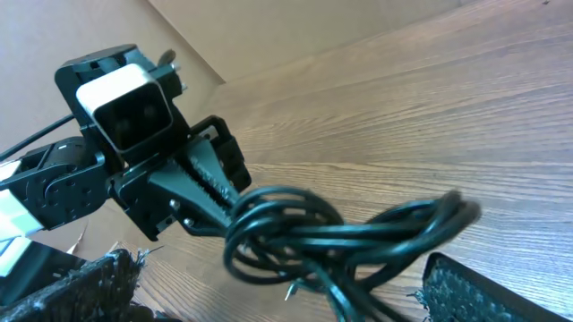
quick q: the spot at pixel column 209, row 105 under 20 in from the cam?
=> No.
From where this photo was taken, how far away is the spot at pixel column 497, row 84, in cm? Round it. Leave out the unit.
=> 44
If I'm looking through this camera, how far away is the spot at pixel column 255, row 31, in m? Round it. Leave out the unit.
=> 0.85
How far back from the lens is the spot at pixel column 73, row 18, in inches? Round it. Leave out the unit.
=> 33
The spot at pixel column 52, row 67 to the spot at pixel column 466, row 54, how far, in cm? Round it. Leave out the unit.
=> 102
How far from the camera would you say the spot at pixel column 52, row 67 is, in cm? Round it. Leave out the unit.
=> 81
